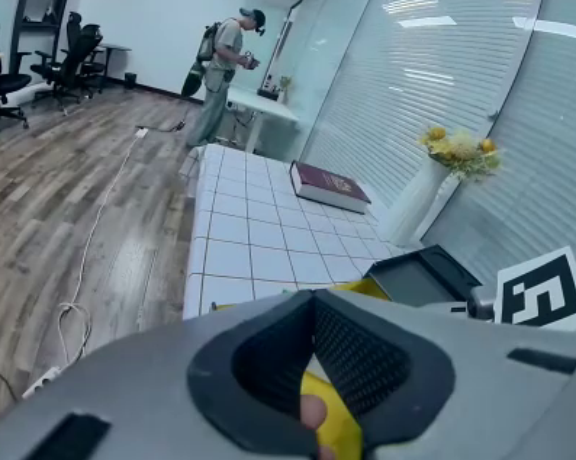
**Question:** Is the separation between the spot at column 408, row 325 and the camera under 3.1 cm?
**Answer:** no

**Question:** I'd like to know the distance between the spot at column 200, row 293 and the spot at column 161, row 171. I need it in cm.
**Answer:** 180.9 cm

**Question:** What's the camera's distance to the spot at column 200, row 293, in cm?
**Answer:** 26.7 cm

